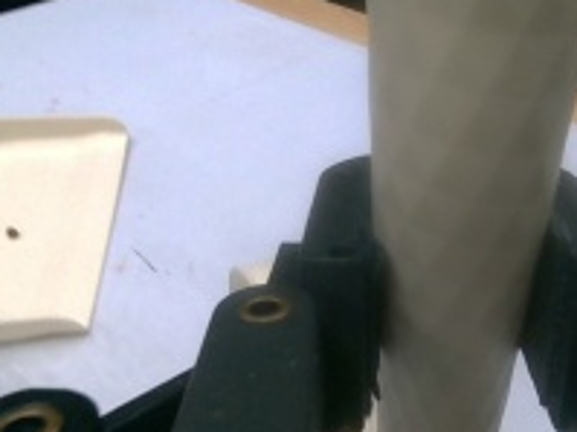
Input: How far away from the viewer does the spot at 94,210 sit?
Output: Around 0.386 metres.
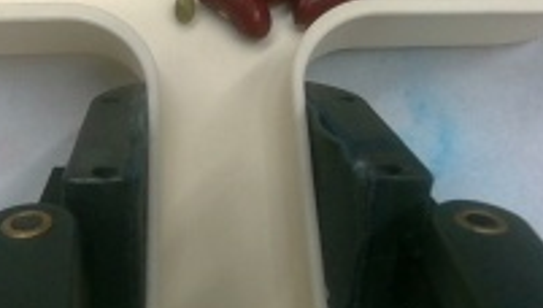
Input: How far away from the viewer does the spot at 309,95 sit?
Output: Around 0.092 metres.
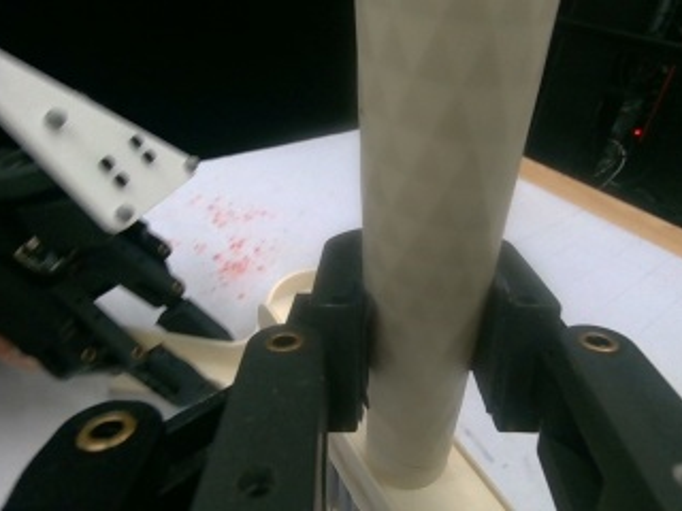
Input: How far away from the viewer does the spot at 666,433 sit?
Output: Around 0.050 metres.
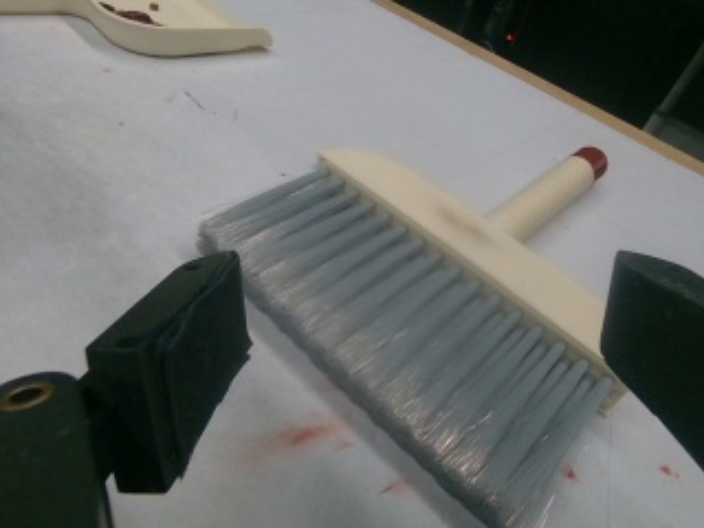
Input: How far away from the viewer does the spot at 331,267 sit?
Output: Around 0.179 metres.
